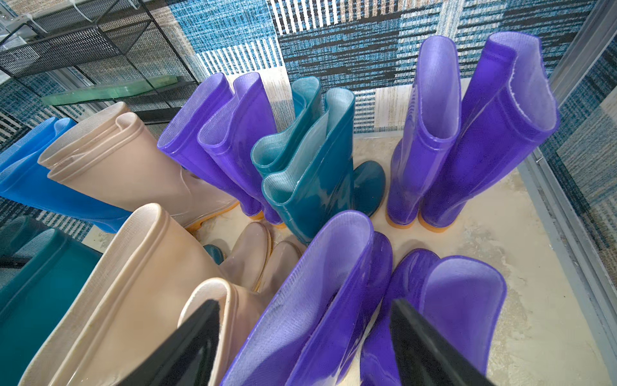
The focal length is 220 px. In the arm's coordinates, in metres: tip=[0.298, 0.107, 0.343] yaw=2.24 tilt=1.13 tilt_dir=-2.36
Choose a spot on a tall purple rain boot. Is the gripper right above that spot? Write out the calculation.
Tall purple rain boot: at (433, 113)
Going straight down, the gripper lands at: (351, 356)
Error right in the picture: about 0.126 m
Error up in the picture: about 0.186 m
Picture right, in the arm's axes = (cos(yaw), sin(yaw)) = (cos(2.24), sin(2.24)) = (-0.620, 0.784)
Picture up, in the arm's axes = (-sin(yaw), cos(yaw)) = (-0.784, -0.620)
Move = error right * picture right + error up * picture up = 0.126 * (-0.620, 0.784) + 0.186 * (-0.784, -0.620) = (-0.224, -0.017) m
Goal = tip + move = (0.298, 0.107) + (-0.224, -0.017) = (0.074, 0.090) m
Distance to move = sqrt((-0.224)^2 + (-0.017)^2) = 0.225 m
Lined up (within 0.02 m)? 0.225 >= 0.02, so no
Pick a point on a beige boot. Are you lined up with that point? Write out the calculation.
Beige boot: at (119, 169)
Going straight down, the gripper lands at: (351, 356)
Error right in the picture: about -0.353 m
Error up in the picture: about 0.233 m
Picture right, in the arm's axes = (cos(yaw), sin(yaw)) = (cos(2.24), sin(2.24)) = (-0.620, 0.784)
Picture up, in the arm's axes = (-sin(yaw), cos(yaw)) = (-0.784, -0.620)
Move = error right * picture right + error up * picture up = -0.353 * (-0.620, 0.784) + 0.233 * (-0.784, -0.620) = (0.036, -0.421) m
Goal = tip + move = (0.298, 0.107) + (0.036, -0.421) = (0.334, -0.314) m
Distance to move = sqrt(0.036^2 + (-0.421)^2) = 0.423 m
Lined up (within 0.02 m)? 0.423 >= 0.02, so no
